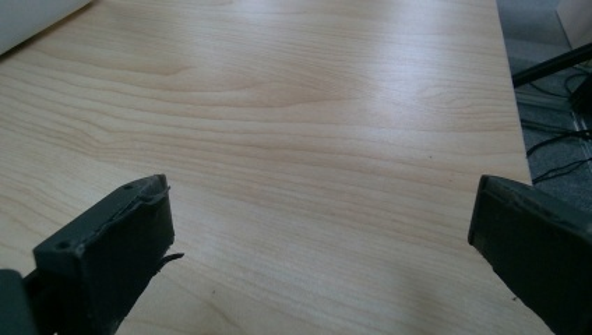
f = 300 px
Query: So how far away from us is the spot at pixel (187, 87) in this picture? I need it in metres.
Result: 0.184 m
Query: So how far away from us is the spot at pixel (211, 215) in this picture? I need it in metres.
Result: 0.128 m
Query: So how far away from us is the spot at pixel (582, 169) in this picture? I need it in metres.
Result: 0.900 m
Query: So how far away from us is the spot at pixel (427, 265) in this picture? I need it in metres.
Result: 0.114 m
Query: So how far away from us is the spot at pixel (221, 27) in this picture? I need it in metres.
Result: 0.230 m
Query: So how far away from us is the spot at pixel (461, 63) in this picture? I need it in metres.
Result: 0.198 m
